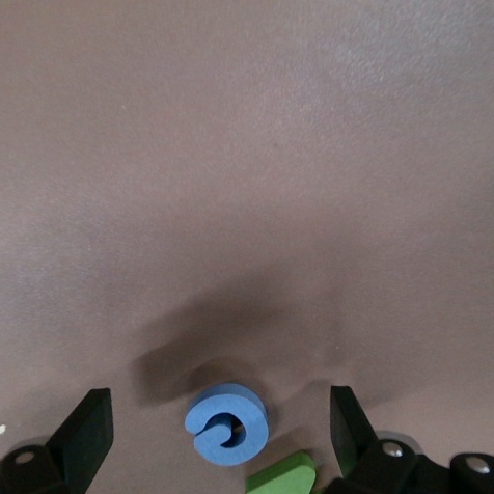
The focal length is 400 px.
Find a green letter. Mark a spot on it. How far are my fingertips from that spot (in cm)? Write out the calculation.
Where the fingertips would meet: at (220, 396), depth ~ 16.4 cm
Green letter: at (285, 481), depth ~ 15.9 cm
Ahead = object depth - fingertip depth = 15.9 - 16.4 = -0.5 cm
Right of the fingertips ~ 2.6 cm
Down from the fingertips ~ 3.2 cm
Total distance = sqrt(ahead**2 + right**2 + down**2) = sqrt((-0.5)**2 + 2.6**2 + 3.2**2) = 4.2 cm
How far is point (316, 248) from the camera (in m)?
0.15
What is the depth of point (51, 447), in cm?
11.4
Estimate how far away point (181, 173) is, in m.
0.14
